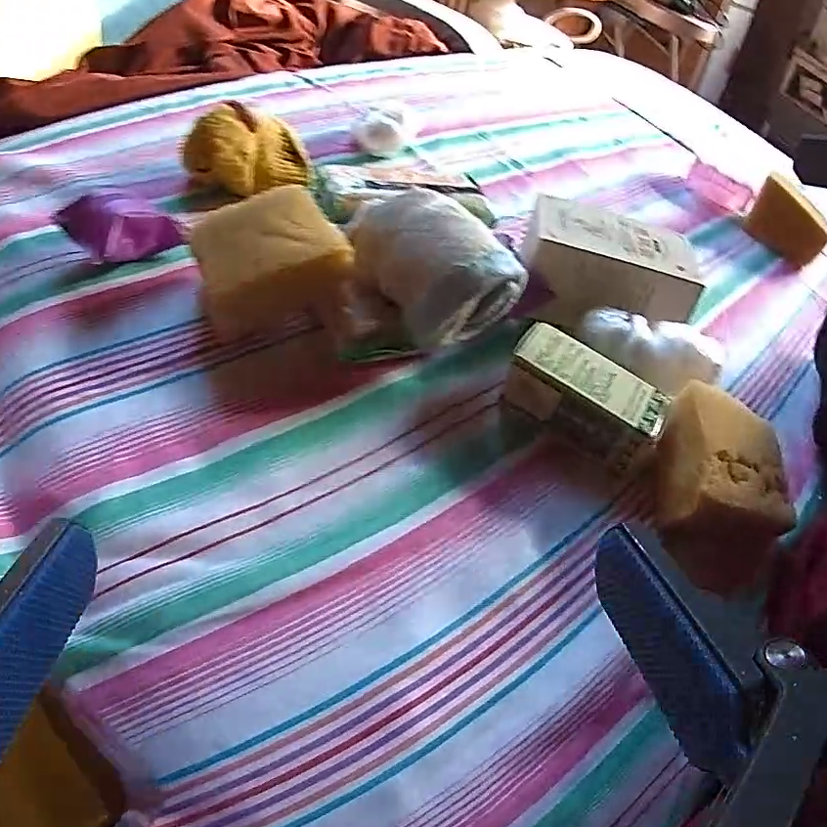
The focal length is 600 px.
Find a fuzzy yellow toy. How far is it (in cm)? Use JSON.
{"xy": [237, 150], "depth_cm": 32.4}
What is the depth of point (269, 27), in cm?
63.2
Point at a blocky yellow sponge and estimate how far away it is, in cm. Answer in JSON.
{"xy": [269, 256], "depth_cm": 24.4}
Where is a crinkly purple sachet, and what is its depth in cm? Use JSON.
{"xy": [111, 225], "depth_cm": 27.1}
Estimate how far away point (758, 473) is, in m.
0.20
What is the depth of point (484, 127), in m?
0.47
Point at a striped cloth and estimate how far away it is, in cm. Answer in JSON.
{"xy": [345, 631], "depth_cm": 18.5}
